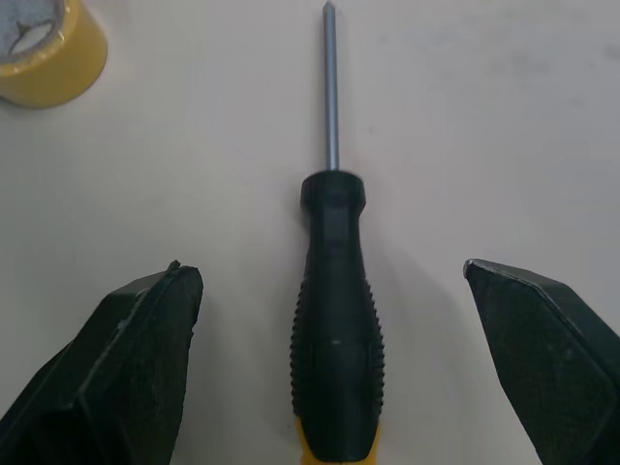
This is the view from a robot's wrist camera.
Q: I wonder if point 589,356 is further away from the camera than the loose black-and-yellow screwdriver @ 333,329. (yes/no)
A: No.
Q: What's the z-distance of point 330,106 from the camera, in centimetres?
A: 12.7 cm.
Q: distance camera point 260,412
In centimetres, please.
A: 10.2 cm.
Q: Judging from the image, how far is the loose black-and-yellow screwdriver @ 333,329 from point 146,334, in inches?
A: 1.7 in.
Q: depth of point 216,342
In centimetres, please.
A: 10.7 cm.
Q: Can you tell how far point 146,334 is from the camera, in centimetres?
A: 6.5 cm.
